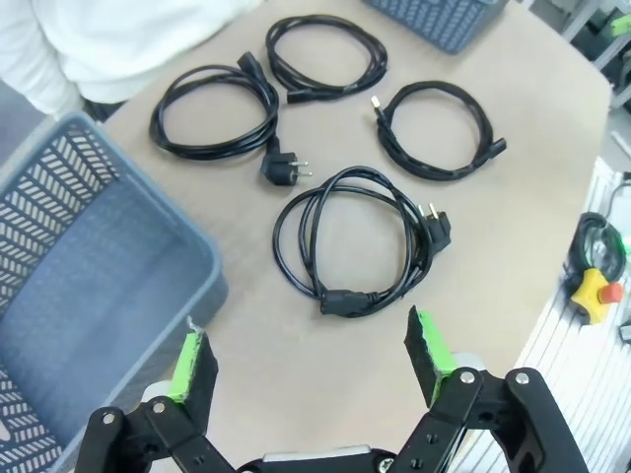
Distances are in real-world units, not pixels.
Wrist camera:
Question: How distant is pixel [364, 111] from pixel [487, 390]? No need to be exact.
Answer: Around 16 inches

Question: What's the depth of pixel [337, 147] in this frame? No need to be exact.
Answer: Around 17 inches

Question: Can you measure pixel [522, 28] to pixel [388, 152]? No need to be exact.
Answer: Around 19 inches

